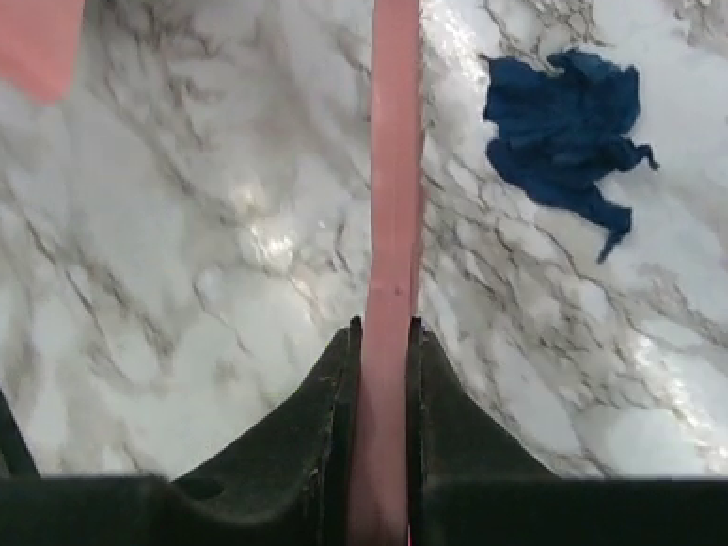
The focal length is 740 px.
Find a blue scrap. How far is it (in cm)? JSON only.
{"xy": [563, 121], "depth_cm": 38.1}
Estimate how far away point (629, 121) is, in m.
0.39
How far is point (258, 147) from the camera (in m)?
0.43
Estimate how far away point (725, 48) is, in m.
0.38
